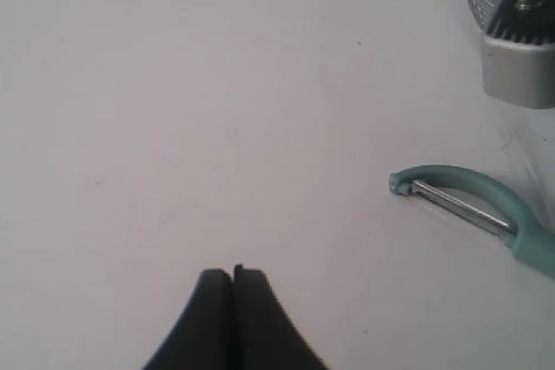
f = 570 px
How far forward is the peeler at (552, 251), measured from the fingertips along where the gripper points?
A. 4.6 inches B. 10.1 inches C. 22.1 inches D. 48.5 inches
A

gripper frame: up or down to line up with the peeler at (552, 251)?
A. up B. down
B

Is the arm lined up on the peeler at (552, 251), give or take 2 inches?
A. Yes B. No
B

